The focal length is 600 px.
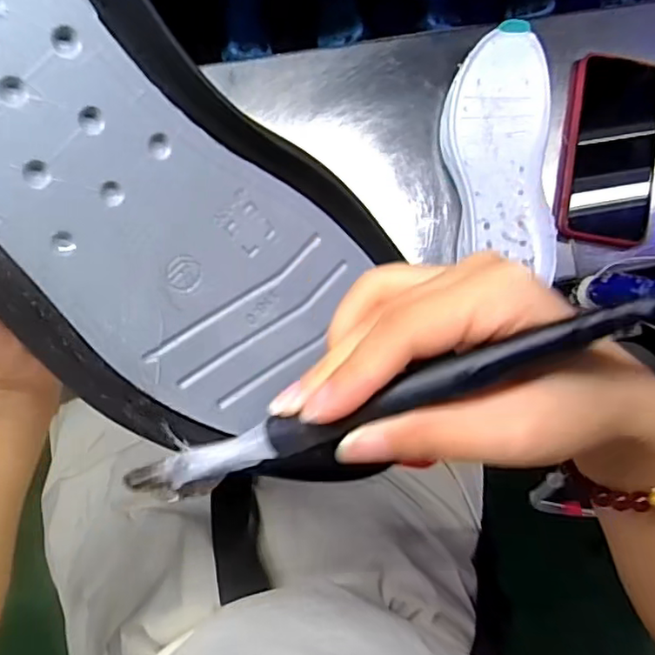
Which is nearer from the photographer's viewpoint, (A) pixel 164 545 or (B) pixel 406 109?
(A) pixel 164 545

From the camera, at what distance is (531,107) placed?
20.23 inches

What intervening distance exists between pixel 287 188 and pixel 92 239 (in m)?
0.08

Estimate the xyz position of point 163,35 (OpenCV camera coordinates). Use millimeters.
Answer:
(-52, -92, 189)

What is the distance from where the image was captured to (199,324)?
0.792ft

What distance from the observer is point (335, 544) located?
37.4 cm

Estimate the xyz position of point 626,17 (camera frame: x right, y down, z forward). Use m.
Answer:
(0.267, -0.276, 0.550)

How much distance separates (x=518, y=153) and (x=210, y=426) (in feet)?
1.28

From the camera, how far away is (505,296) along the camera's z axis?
0.18m

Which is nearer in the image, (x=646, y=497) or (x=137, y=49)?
(x=137, y=49)

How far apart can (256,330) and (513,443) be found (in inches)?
4.54

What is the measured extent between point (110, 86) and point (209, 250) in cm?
6.7

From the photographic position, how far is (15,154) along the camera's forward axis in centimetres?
18.8

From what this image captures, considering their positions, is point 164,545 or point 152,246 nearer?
point 152,246

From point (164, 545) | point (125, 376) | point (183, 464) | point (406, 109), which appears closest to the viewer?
point (183, 464)

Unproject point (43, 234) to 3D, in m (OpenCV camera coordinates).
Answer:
(-0.095, -0.031, 0.199)

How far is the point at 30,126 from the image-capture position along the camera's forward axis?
189 mm

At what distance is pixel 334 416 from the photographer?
19.0cm

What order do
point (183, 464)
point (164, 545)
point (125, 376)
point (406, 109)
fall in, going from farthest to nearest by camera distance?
point (406, 109)
point (164, 545)
point (125, 376)
point (183, 464)

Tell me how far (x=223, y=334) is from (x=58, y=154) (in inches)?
3.60

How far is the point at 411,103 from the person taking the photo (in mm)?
528

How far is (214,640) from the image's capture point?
0.893 feet

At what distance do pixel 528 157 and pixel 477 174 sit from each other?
0.05 metres
